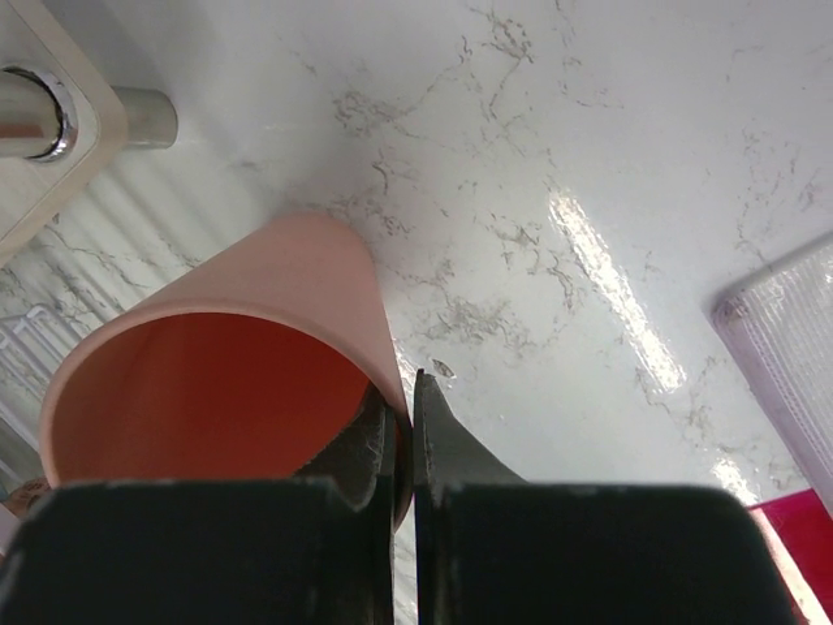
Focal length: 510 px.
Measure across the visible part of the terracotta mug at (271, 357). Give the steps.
Physical span ~ 6.7 cm
Edge pixels: (84, 340), (398, 370)
Span in the image = sqrt((398 - 84)**2 + (370 - 340)**2) = 315 px
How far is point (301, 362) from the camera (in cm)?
20.0
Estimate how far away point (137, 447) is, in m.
0.136
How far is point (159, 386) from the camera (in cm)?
14.9
